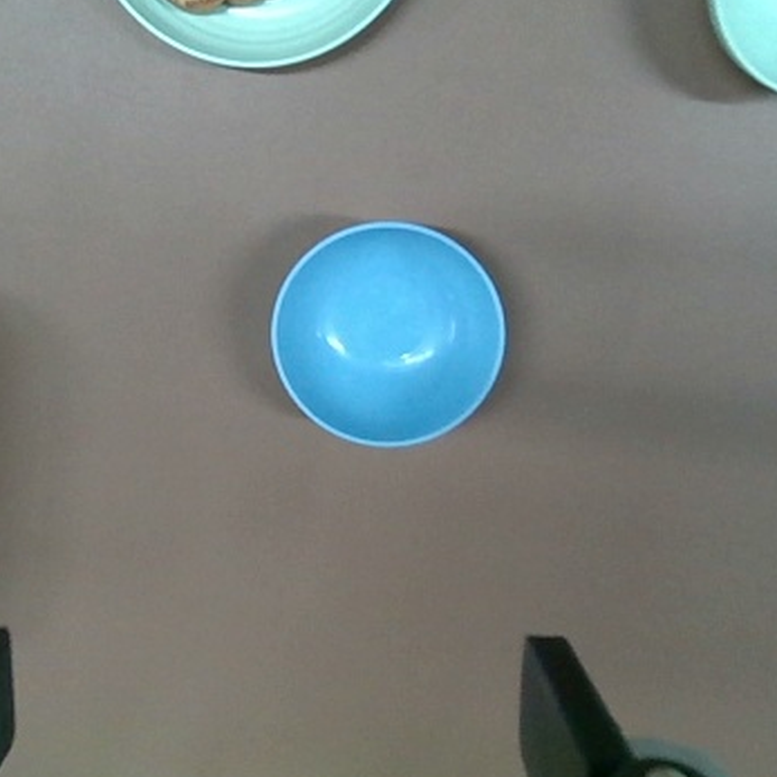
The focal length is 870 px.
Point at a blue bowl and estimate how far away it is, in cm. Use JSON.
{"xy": [388, 334], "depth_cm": 55.3}
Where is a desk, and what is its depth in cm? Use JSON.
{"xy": [50, 144], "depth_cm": 54.0}
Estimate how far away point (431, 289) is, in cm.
54.1
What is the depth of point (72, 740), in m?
0.657
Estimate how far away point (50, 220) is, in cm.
55.3
